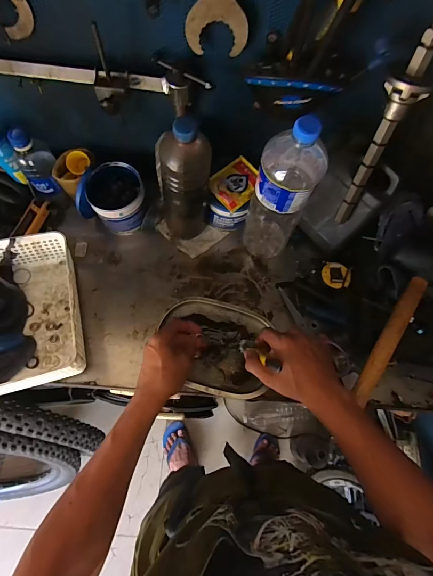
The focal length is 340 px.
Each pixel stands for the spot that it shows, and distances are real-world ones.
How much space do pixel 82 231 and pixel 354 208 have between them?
0.513 metres

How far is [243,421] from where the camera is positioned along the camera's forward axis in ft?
4.337

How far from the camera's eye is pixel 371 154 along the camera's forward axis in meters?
0.481

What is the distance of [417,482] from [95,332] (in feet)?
1.699

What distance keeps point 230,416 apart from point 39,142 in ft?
3.660

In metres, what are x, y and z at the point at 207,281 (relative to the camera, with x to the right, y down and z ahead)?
(-0.017, -0.012, 0.648)

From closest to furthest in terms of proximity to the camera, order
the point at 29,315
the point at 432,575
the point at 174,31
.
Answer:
the point at 432,575, the point at 174,31, the point at 29,315

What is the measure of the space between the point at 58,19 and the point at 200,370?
53.5 centimetres

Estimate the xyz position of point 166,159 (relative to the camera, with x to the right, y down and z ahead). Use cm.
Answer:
(-7.0, -17.9, 47.4)

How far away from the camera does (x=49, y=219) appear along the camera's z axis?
2.209ft

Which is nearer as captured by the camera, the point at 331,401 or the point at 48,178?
the point at 331,401

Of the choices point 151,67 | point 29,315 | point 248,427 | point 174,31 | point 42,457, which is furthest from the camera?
point 248,427

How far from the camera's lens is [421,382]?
592mm

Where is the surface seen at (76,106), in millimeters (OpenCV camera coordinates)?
(-229, -298, 556)

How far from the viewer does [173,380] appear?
47.6cm

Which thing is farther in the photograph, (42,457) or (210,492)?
(42,457)

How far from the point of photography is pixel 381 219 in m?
0.606

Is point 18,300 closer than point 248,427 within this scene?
Yes

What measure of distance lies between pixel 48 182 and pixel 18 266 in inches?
6.53

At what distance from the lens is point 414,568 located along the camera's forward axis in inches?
11.18

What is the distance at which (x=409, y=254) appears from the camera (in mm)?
554

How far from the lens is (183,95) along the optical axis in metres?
0.497

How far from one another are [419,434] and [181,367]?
0.902m
